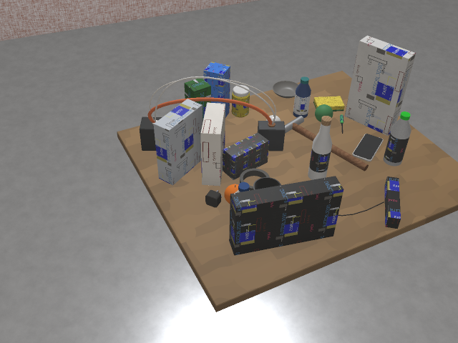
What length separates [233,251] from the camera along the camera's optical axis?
148.5cm

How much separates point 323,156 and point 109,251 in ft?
4.161

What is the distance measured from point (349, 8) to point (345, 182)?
10.560 ft

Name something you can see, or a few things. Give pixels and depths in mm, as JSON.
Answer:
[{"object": "jar", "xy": [240, 96], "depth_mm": 1922}, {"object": "sponge", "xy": [330, 101], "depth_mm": 2031}]

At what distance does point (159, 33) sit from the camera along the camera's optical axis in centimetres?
412.4

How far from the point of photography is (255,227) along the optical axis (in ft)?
4.699

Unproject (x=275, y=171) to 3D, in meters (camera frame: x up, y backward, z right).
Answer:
(0.001, -1.762, 0.156)

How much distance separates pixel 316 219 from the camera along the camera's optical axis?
1.478m

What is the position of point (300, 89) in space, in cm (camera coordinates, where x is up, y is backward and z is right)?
(29.6, -191.6, 26.0)

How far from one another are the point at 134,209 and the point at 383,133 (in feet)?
4.397

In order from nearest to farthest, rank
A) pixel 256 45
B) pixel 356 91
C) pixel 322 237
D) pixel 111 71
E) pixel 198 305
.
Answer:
pixel 322 237, pixel 356 91, pixel 198 305, pixel 111 71, pixel 256 45

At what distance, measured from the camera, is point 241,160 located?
169.3 cm

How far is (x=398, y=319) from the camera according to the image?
223.5 cm

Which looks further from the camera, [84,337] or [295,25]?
[295,25]

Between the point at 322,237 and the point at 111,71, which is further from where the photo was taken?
the point at 111,71

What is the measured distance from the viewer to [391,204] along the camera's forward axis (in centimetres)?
159.3

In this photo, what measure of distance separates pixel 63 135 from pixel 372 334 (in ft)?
6.712

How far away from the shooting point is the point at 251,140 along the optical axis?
1.732 m
